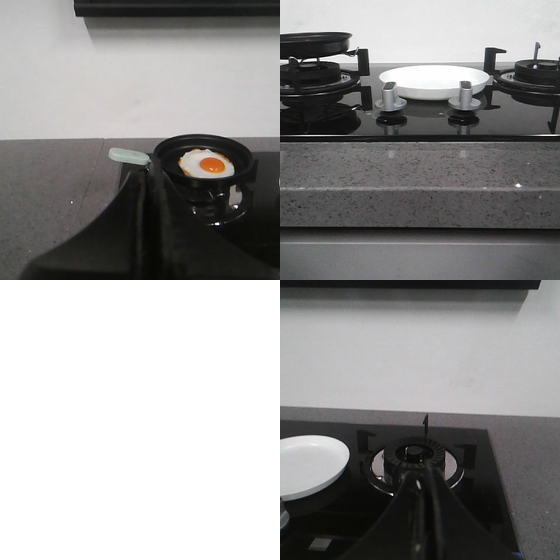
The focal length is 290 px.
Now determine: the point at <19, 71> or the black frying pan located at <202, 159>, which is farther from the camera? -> point at <19, 71>
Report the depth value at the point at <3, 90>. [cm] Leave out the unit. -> 74.0
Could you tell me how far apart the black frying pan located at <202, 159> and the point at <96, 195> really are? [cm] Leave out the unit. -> 20.8
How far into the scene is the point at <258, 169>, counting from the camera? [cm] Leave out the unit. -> 60.0
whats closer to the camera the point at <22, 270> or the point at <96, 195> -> point at <22, 270>
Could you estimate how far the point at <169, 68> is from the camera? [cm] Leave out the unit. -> 70.5
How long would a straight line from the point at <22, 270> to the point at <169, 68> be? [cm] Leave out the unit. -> 52.3
